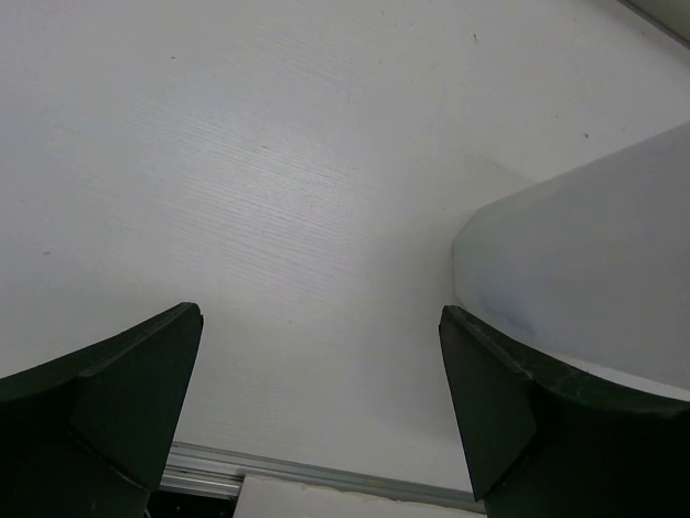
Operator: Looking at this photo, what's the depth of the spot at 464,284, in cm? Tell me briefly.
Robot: The z-distance from the camera to the spot at 464,284 is 47.2 centimetres.
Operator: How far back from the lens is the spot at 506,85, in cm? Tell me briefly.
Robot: The spot at 506,85 appears at a camera distance of 54.6 centimetres.
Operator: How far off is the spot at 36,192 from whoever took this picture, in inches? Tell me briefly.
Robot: The distance from the camera to the spot at 36,192 is 14.3 inches.
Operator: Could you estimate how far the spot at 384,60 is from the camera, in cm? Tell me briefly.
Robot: Looking through the camera, the spot at 384,60 is about 48.7 centimetres away.
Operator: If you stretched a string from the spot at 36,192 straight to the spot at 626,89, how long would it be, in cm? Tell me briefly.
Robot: The straight-line distance between the spot at 36,192 and the spot at 626,89 is 73.5 centimetres.
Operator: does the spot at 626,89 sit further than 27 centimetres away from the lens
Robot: yes
